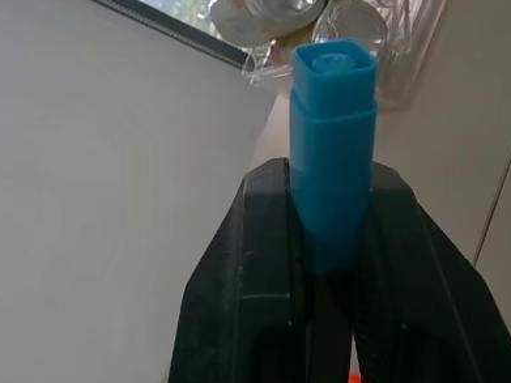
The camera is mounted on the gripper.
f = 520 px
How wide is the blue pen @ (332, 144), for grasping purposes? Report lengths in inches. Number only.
0.4
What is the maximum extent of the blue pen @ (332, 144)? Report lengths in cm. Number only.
3.3
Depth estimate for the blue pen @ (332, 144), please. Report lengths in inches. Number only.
2.6
